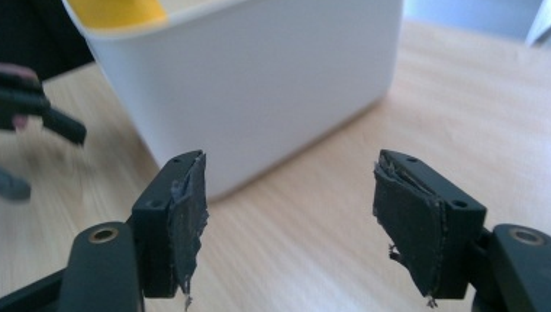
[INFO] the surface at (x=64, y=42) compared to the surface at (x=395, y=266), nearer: the surface at (x=395, y=266)
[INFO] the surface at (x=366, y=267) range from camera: 8 in
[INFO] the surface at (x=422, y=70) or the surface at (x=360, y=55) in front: the surface at (x=360, y=55)
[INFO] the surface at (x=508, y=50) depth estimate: 15 in
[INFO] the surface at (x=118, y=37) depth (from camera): 6 in
